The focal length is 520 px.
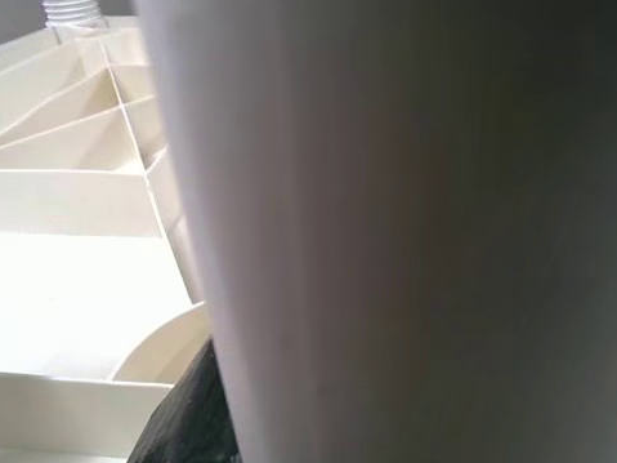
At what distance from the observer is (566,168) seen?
0.142 ft

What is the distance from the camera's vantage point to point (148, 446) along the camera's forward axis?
65mm

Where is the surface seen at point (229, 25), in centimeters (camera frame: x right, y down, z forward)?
(-0.7, -1.8, 4.6)

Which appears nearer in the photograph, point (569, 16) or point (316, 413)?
point (569, 16)

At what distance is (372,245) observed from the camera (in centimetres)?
4.9

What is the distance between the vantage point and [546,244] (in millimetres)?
46

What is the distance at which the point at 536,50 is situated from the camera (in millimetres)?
40

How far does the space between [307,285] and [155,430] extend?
30 millimetres

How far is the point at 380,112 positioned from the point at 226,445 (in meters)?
0.043

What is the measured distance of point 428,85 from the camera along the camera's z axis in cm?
4.2

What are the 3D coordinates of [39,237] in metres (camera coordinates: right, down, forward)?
(-0.132, 0.003, 0.266)

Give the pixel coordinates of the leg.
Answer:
[450, 270]

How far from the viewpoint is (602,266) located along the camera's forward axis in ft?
0.153

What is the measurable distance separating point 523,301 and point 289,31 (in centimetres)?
3.3

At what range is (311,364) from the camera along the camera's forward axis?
0.188 ft
